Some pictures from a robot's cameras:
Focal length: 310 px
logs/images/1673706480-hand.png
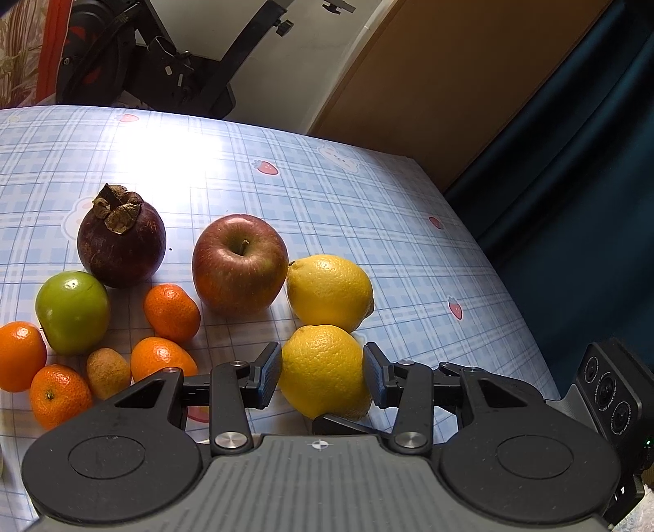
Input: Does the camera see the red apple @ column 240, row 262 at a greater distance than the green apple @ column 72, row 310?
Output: Yes.
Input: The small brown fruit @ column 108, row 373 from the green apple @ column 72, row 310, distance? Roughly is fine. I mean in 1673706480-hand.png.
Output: About 4 centimetres.
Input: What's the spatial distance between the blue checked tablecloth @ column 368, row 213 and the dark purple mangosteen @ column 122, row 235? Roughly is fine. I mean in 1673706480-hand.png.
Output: About 29 centimetres.
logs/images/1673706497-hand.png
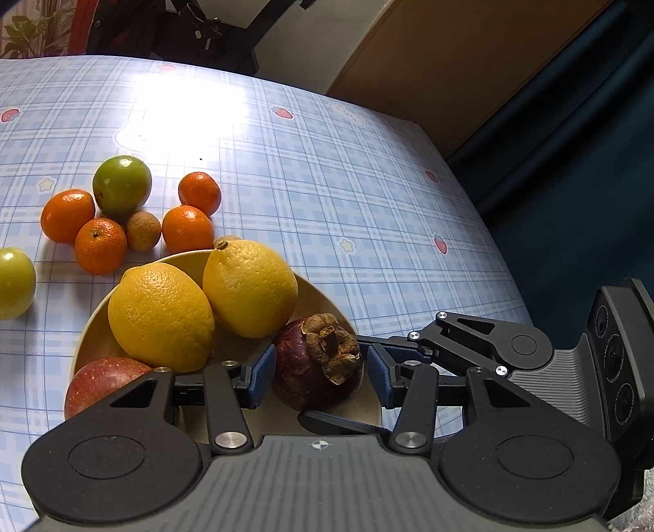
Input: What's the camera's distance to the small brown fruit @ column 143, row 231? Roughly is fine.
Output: About 16 centimetres.
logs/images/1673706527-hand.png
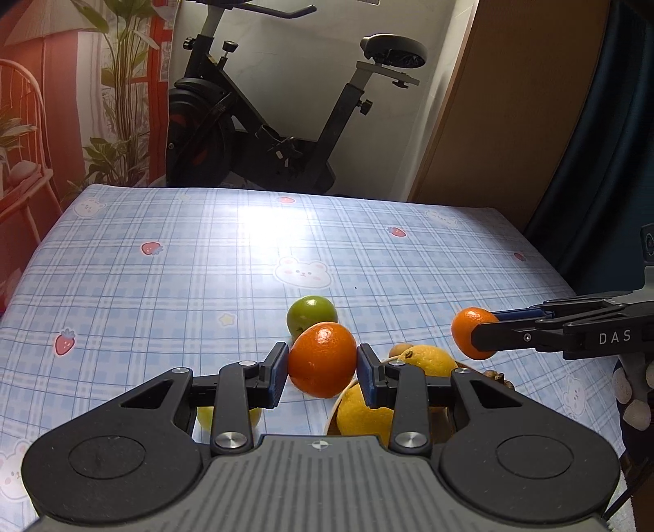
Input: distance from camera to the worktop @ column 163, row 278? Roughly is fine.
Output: About 30 centimetres.
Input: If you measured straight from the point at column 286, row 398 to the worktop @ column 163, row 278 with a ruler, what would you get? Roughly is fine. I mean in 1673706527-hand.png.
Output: About 19 centimetres.
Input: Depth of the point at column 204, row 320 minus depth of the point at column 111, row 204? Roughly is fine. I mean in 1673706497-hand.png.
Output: About -3 centimetres.
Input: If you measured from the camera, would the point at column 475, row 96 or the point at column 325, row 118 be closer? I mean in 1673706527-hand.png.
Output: The point at column 475, row 96.
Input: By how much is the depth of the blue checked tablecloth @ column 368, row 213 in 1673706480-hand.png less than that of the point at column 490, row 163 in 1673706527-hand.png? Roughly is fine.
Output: 24 centimetres.
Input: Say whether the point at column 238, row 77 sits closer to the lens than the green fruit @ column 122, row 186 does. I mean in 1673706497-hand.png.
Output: No.
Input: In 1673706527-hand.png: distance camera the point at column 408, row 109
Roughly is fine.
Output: About 109 centimetres.
